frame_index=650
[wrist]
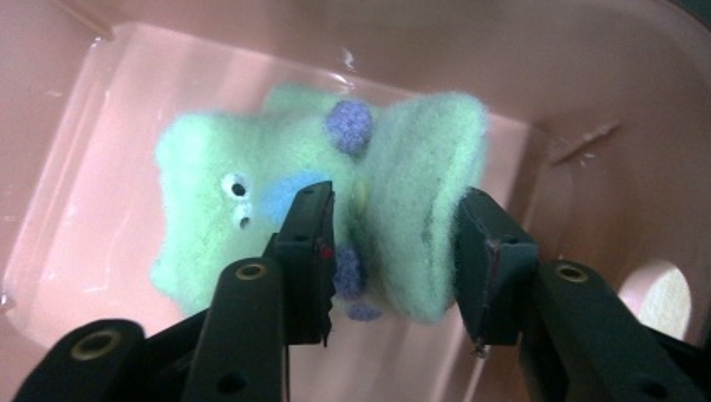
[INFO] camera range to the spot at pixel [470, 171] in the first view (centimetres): 8.5
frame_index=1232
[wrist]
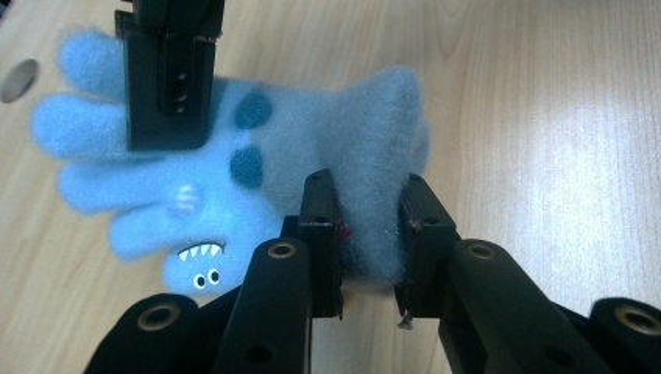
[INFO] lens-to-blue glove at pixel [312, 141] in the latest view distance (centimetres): 10.0
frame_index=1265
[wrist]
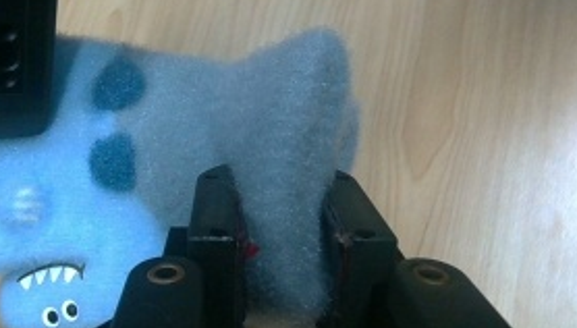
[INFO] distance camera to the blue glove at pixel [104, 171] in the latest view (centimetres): 9.8
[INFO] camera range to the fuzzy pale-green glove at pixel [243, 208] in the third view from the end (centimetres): 10.3
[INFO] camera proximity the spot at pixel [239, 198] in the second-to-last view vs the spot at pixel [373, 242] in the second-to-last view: spot at pixel [373, 242] in the second-to-last view
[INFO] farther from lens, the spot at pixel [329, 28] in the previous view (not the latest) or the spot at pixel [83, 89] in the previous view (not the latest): spot at pixel [329, 28] in the previous view (not the latest)
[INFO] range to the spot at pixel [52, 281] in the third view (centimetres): 11.3
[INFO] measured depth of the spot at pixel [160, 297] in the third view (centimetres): 6.0
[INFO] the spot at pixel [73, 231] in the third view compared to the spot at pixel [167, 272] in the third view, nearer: spot at pixel [167, 272] in the third view
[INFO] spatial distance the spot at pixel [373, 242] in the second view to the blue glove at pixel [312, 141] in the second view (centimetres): 3.7
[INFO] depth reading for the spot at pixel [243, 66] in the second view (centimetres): 24.1
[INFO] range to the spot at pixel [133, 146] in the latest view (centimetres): 9.6
